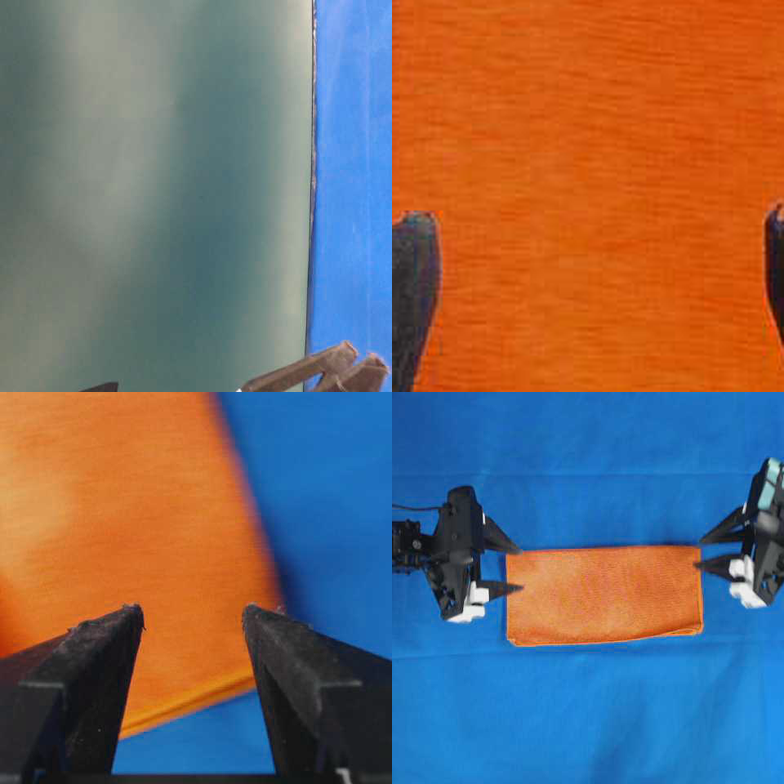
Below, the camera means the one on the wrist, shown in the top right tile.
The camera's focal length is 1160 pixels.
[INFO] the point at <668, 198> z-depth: 24.2 centimetres.
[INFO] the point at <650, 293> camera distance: 23.6 centimetres.
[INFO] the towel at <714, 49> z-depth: 25.2 centimetres.
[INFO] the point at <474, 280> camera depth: 23.3 centimetres.
